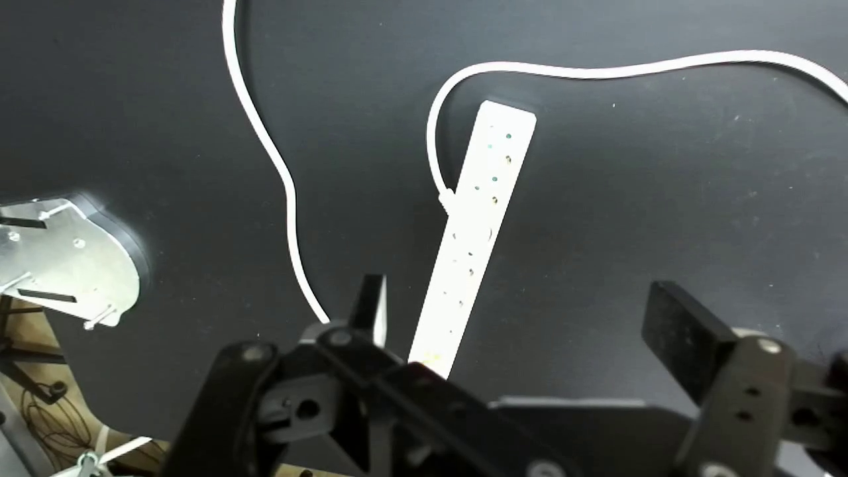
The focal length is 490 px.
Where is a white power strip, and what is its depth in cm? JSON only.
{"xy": [505, 124], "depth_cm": 43.9}
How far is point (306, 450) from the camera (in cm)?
73.4
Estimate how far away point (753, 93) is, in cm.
39.6
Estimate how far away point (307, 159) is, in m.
0.506
